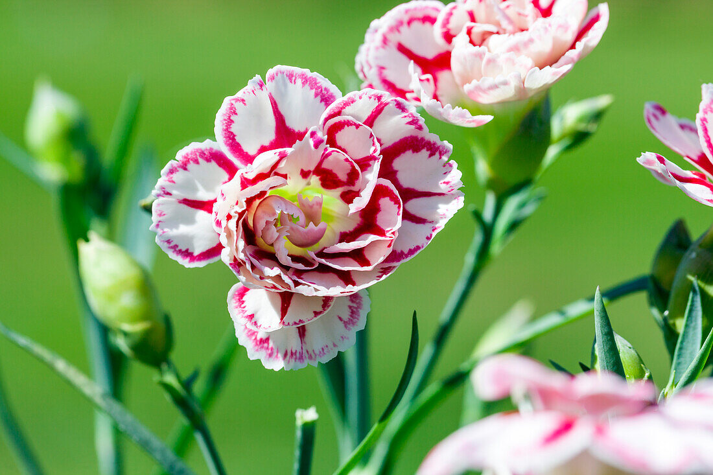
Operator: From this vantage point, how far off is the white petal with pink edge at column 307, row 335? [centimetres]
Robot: Roughly 15.3 centimetres.
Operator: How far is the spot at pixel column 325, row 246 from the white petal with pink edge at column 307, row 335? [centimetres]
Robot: Estimated: 1.5 centimetres.
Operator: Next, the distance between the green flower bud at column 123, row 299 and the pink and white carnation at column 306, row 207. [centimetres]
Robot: Somewhere around 3.1 centimetres.
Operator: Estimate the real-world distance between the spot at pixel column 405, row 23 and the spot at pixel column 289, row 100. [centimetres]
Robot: Roughly 2.9 centimetres in a straight line.
